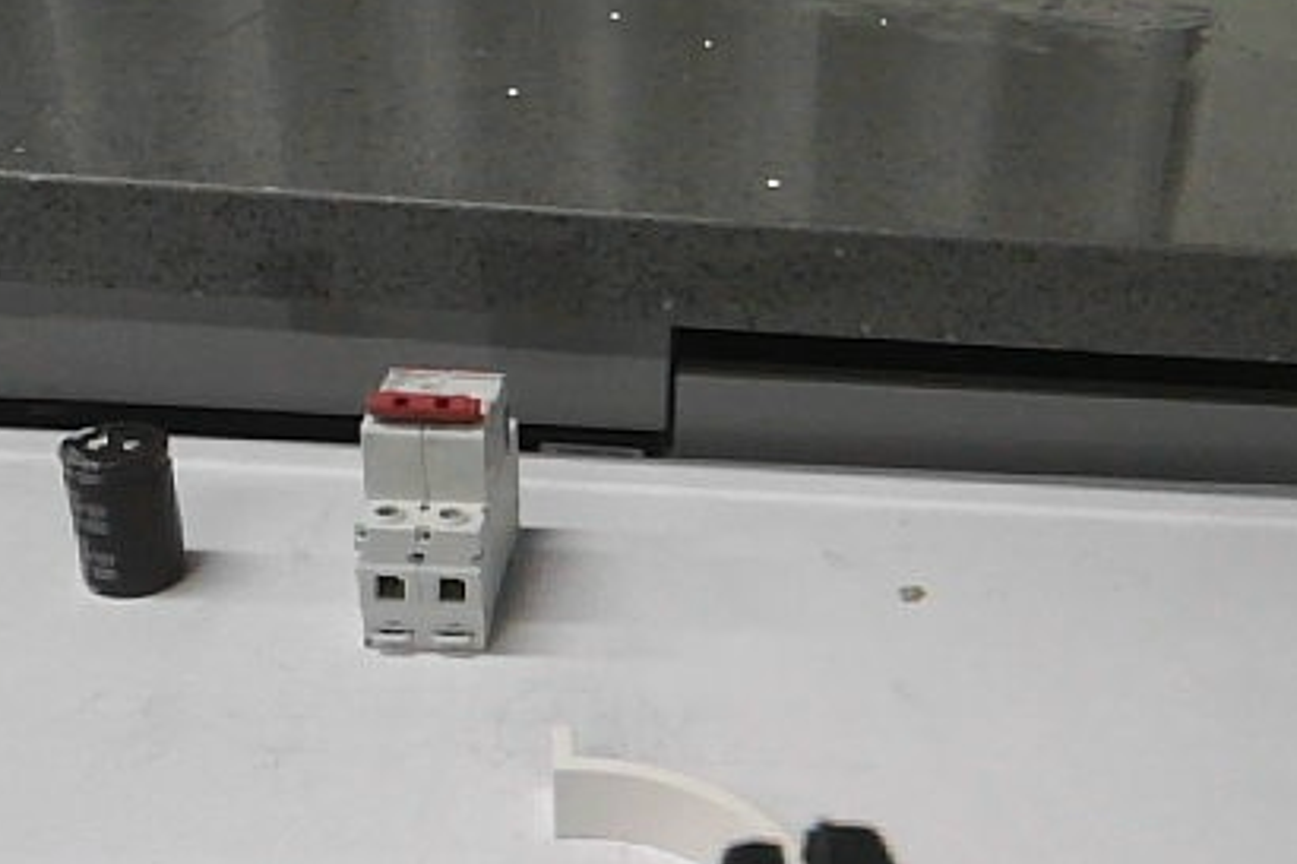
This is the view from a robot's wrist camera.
Q: Suppose wrapping paper unrolled sideways across the frame reached the cylinder at (118, 479) first and the breaker second. Which edge, right or left, did it start at?
A: right
B: left
A: B: left
Q: To put the breaker at the image centre by turning the camera, should the camera turn right or left?
A: right
B: left
A: B: left
